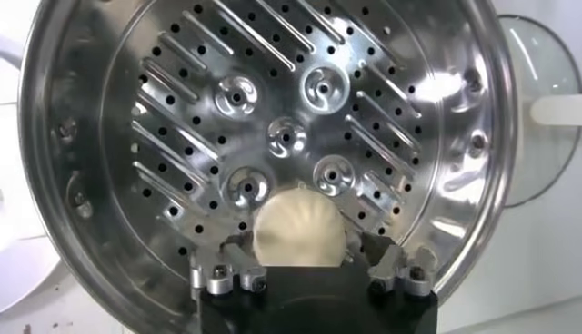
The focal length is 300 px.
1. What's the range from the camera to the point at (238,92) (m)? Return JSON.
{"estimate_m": 0.235}
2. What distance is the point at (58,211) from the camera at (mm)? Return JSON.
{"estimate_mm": 159}
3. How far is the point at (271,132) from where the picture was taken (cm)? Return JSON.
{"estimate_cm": 24.2}
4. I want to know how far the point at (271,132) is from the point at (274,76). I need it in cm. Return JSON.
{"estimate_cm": 4.4}
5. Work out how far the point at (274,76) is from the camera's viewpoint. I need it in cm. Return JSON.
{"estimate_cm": 23.9}
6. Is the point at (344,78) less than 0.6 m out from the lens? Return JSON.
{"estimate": true}
